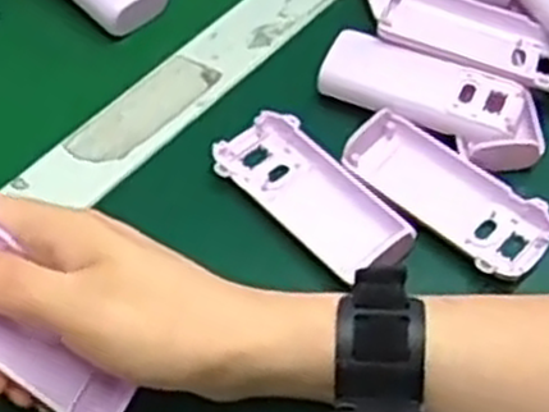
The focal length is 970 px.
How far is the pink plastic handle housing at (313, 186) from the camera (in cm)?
48.1
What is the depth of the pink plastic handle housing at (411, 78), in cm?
51.3
